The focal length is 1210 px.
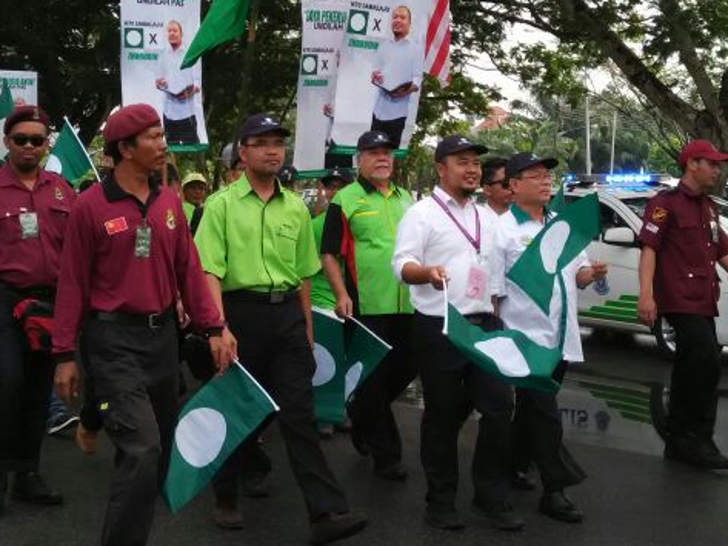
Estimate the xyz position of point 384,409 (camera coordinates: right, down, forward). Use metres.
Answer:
(0.11, 0.74, 6.55)

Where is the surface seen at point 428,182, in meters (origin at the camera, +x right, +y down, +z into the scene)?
(2.73, -3.85, 50.88)

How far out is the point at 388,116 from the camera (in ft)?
29.2

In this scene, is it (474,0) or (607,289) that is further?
(474,0)

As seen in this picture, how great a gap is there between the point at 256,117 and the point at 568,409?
408cm

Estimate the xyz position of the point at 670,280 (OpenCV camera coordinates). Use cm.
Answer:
(170, 4, 671)

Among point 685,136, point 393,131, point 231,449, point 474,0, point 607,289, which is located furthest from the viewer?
point 474,0

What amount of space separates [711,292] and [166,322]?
3.30 meters

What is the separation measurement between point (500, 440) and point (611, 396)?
408 cm

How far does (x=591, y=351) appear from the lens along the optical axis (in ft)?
40.0

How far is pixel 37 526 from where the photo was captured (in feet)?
17.9

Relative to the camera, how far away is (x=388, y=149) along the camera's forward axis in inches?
262

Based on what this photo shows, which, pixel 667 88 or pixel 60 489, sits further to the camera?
pixel 667 88

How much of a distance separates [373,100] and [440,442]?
3.92 meters

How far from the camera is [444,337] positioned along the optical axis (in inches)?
217

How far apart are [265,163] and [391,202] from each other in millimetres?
1790

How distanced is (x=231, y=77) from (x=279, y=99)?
3778 mm

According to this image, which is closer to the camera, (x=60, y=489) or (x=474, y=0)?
(x=60, y=489)

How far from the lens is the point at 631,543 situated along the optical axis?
5.22 m

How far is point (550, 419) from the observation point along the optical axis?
562 centimetres

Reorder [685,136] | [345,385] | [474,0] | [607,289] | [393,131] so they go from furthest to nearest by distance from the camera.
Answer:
[474,0]
[685,136]
[607,289]
[393,131]
[345,385]

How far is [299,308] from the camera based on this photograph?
5.43m

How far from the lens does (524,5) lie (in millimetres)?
17887
